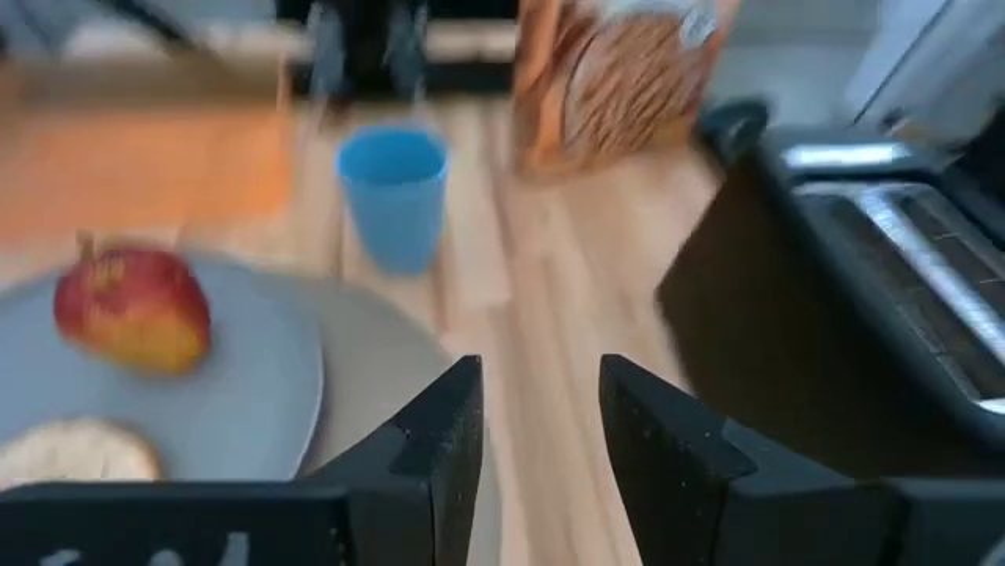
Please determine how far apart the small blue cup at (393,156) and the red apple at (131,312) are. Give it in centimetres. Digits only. 19.7
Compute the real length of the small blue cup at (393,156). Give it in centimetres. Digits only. 11.1
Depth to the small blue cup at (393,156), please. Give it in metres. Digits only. 0.385
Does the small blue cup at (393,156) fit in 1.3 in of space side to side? no
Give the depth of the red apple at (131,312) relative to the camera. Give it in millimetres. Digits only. 288
